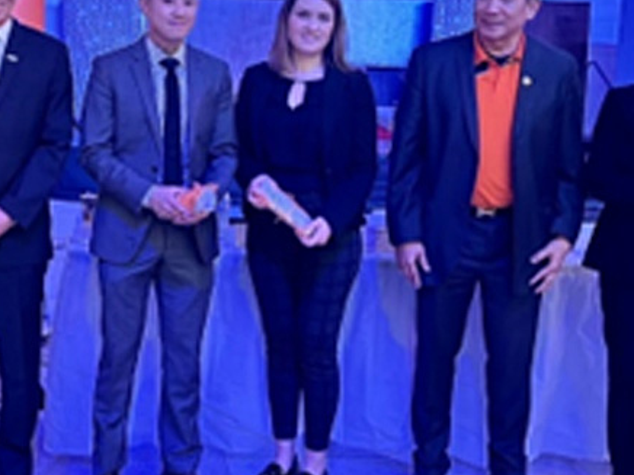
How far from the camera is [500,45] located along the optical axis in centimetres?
285

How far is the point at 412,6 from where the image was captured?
925 centimetres

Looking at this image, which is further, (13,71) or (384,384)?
(384,384)

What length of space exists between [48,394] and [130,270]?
2.34 ft

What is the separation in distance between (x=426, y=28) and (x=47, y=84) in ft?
23.0

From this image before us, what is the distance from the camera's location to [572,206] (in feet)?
9.62

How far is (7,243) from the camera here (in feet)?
8.65

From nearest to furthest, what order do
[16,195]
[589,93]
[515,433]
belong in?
[16,195] < [515,433] < [589,93]

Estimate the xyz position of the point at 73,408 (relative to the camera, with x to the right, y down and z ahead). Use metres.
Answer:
(-0.79, 0.55, 3.24)

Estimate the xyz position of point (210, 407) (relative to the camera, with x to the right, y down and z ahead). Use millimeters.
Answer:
(-353, 560, 3339)

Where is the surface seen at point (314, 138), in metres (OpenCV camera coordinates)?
(-0.01, -0.27, 2.80)

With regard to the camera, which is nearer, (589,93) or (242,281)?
(242,281)

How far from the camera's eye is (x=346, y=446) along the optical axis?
11.4ft

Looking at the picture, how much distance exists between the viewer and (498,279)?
2.93 meters

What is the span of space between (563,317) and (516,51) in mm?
983

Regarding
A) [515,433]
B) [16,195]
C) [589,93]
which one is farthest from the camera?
[589,93]

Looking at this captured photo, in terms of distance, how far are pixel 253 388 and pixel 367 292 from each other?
485mm

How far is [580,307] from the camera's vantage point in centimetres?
341

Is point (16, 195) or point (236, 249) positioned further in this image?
point (236, 249)

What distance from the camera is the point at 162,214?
266 centimetres

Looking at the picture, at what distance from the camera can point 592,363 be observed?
346 cm

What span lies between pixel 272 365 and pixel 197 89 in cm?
83

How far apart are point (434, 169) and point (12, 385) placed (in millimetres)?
1314
